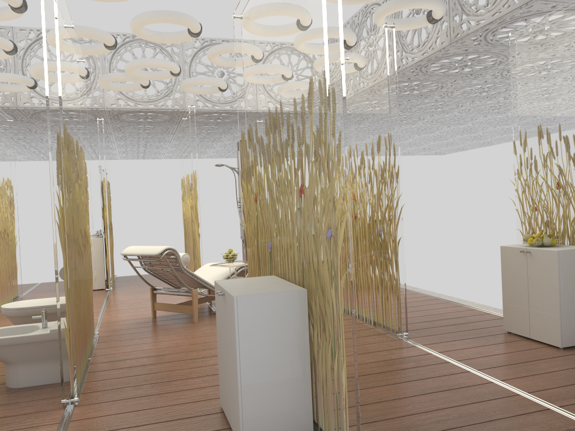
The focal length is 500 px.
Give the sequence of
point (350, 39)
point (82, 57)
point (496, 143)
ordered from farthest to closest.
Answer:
point (496, 143), point (350, 39), point (82, 57)

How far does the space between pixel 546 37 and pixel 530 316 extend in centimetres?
227

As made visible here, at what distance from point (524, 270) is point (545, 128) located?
1.20 m

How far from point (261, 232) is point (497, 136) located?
11867mm

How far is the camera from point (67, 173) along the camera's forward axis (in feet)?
9.98

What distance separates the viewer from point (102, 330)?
4.92 meters

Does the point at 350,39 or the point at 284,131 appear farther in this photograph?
the point at 350,39

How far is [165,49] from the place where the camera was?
8.05m

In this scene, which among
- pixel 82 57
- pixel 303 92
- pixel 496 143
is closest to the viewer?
pixel 303 92

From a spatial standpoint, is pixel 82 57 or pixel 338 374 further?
pixel 82 57

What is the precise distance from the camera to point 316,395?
2.36 m

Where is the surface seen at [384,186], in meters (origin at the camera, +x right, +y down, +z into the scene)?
(0.82, -0.25, 4.21)

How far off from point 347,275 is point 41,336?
231 centimetres

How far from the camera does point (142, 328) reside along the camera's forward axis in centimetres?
496

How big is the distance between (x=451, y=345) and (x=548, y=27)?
2.69 metres

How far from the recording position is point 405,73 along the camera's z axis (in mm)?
6429

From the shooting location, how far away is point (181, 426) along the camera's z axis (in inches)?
103

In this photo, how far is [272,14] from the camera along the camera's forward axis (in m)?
2.77

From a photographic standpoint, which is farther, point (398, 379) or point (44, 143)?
point (44, 143)

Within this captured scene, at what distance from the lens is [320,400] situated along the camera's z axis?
2311mm

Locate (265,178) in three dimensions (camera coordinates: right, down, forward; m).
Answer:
(-0.14, -0.23, 3.08)

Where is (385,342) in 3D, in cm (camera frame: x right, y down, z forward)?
(79, 103, 403)

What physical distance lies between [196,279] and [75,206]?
198 cm
